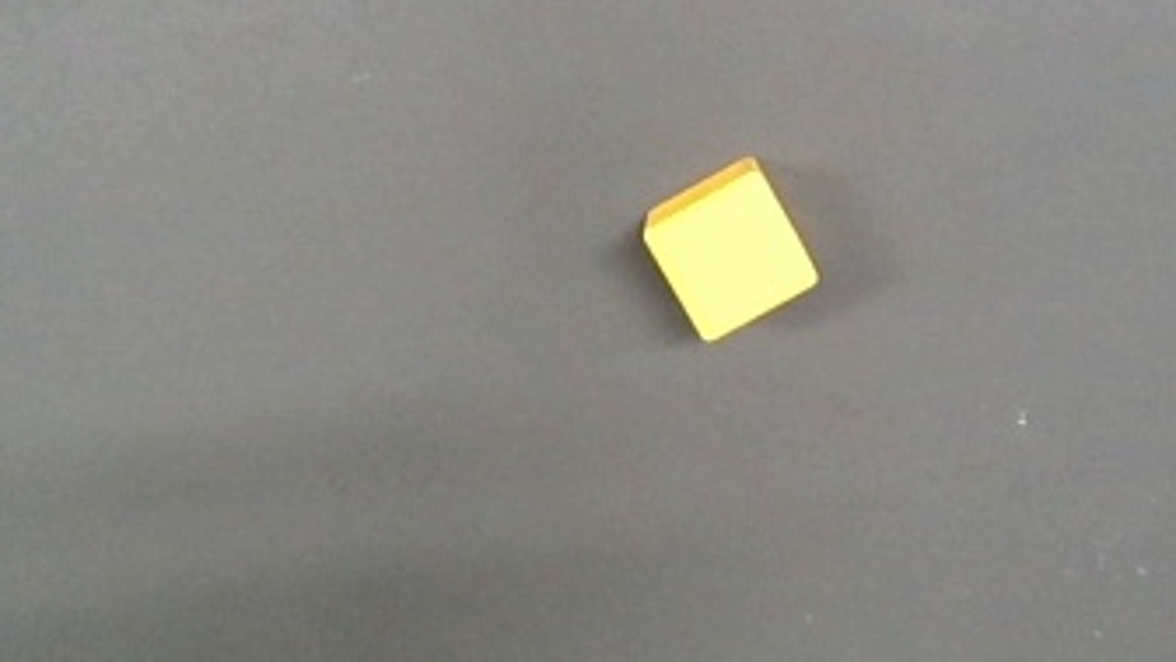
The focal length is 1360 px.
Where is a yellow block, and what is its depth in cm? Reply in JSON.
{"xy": [722, 243], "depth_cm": 51.1}
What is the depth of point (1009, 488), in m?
0.582
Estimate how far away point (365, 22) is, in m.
0.549
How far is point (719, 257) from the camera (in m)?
0.512
